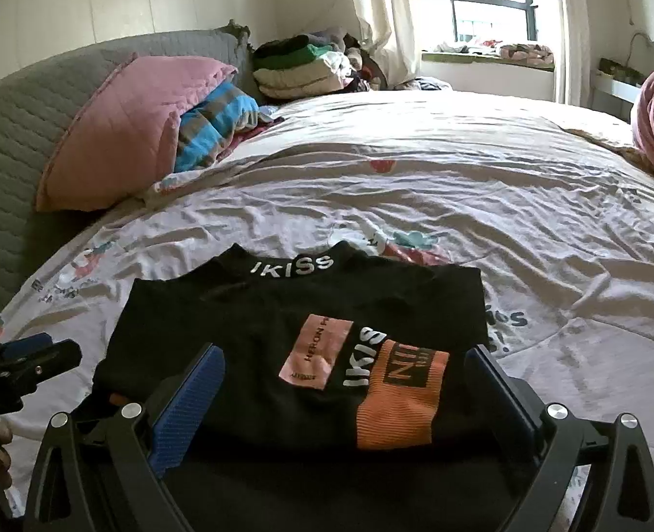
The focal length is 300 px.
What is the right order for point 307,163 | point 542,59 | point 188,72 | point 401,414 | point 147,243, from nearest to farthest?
point 401,414 → point 147,243 → point 307,163 → point 188,72 → point 542,59

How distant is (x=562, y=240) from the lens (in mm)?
286

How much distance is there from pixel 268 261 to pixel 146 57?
3.296 feet

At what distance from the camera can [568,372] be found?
174mm

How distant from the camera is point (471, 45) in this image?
1924 mm

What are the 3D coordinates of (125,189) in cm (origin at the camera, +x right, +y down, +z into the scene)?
(-48.1, -17.8, 57.2)

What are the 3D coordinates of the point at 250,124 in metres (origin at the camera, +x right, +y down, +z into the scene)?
(-0.260, -0.468, 0.892)

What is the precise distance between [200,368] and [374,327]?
17.6 centimetres

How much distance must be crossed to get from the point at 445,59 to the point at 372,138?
6.968ft

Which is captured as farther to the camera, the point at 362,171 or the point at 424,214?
the point at 362,171

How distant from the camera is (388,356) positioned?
21.0 cm

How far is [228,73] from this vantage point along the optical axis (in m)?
0.793

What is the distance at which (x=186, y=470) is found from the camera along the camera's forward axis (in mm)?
161

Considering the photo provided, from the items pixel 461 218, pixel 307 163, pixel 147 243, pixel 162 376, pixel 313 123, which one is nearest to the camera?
pixel 162 376

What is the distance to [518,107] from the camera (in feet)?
3.058

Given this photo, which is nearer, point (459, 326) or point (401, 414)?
point (401, 414)

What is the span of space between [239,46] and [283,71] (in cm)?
32.2

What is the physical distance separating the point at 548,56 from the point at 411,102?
6.674 feet

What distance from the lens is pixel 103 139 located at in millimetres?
519

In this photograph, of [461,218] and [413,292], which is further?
[461,218]

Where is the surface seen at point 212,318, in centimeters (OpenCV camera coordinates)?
(-11.7, 5.3, 28.5)

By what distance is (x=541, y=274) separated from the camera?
25.3cm

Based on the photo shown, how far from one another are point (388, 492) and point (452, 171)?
46.3 centimetres
